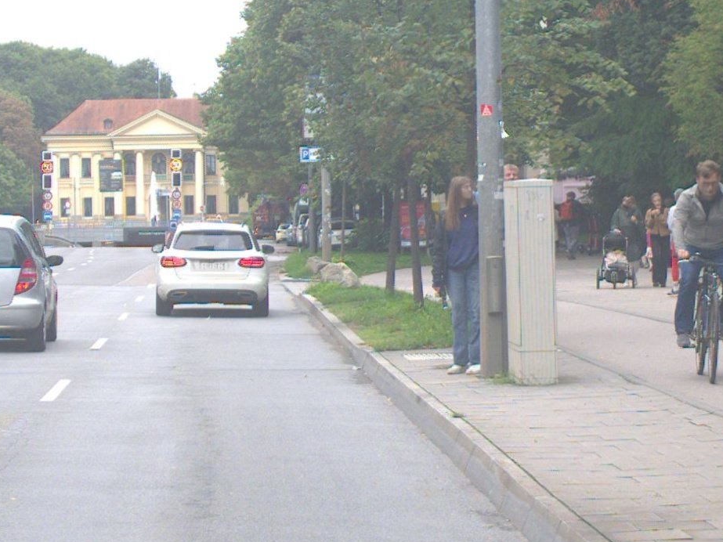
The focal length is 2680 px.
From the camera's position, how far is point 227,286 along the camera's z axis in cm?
4094

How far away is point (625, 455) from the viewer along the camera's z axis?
50.8ft

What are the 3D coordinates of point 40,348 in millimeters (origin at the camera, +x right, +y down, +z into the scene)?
(-3504, 850, 29200)

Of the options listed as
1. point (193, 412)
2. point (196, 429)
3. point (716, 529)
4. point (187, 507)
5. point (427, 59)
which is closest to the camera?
point (716, 529)

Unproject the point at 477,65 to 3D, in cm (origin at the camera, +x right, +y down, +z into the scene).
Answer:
(120, -212, 2790)

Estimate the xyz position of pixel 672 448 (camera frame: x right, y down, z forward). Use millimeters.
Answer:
(1824, 1037, 15864)

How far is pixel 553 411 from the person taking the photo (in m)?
18.6

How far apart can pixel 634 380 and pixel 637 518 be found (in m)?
8.92

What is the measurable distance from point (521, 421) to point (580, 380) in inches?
153

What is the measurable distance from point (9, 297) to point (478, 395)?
10.5 meters

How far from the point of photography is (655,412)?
18.3 meters

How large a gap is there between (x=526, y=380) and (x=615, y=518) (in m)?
9.40

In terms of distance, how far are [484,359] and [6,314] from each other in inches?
307

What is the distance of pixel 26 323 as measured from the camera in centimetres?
2981

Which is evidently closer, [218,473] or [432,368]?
[218,473]

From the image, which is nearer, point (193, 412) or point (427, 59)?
point (193, 412)

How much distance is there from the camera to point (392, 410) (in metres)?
21.2

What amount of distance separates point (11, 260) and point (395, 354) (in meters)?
5.02

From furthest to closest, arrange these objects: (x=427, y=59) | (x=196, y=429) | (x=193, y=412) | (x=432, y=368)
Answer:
1. (x=427, y=59)
2. (x=432, y=368)
3. (x=193, y=412)
4. (x=196, y=429)

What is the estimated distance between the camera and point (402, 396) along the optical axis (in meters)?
22.9

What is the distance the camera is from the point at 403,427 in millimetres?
19626

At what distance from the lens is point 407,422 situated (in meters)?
20.2
